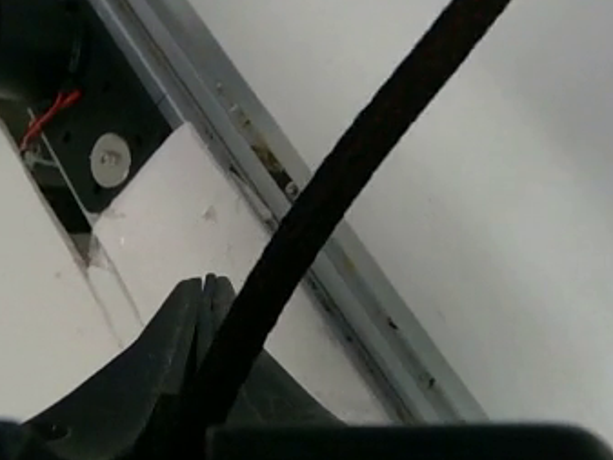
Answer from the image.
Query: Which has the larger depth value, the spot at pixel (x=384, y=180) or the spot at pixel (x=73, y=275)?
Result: the spot at pixel (x=73, y=275)
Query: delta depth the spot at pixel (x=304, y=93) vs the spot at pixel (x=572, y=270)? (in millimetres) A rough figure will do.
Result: 58 mm
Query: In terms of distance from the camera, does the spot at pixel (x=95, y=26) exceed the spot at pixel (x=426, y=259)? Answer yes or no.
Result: yes
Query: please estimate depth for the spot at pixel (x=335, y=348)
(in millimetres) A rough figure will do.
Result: 320 mm
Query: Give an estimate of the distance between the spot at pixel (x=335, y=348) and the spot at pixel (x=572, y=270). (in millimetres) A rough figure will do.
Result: 104 mm
